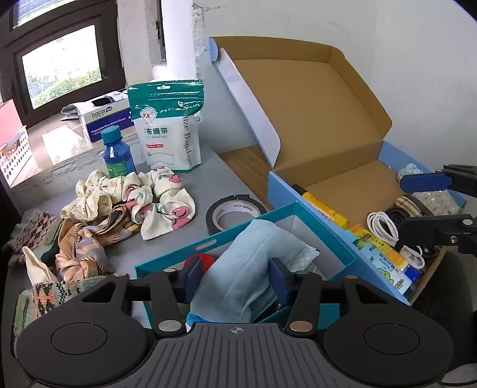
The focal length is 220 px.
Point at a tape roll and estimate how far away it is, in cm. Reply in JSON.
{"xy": [235, 212], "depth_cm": 26.5}
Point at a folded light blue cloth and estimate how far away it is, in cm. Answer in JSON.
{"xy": [253, 257], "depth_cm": 14.7}
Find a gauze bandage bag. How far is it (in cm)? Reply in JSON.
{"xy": [170, 128], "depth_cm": 29.5}
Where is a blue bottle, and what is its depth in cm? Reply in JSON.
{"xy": [116, 155], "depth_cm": 27.7}
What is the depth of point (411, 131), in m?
0.501
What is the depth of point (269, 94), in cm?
34.8
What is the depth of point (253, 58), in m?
0.365
